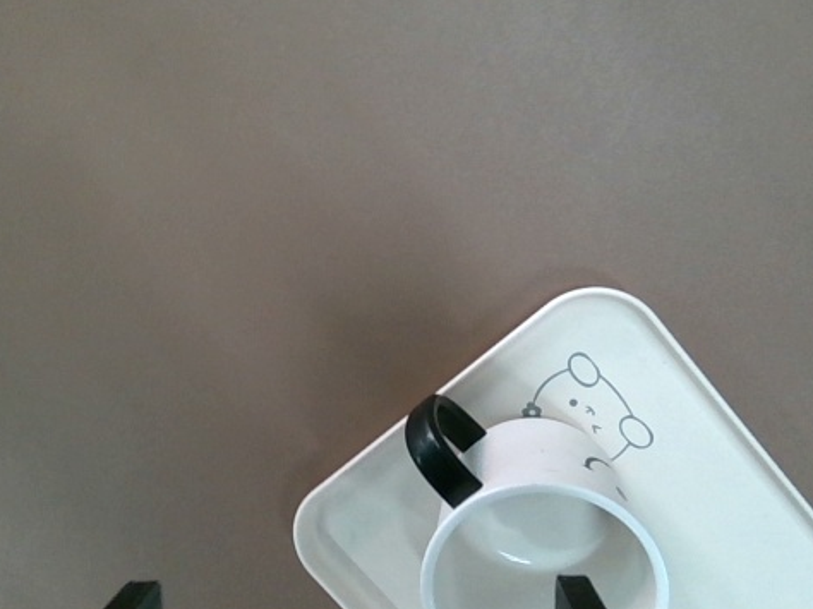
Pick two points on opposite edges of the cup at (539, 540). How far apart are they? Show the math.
Real size ≈ 8.3 cm
Edge pixels: (426, 552), (647, 530)
Size in the image = √((647 − 426)² + (552 − 530)²) = 222 px
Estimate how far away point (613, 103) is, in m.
0.292
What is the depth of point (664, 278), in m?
0.307
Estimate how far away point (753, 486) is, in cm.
32.2
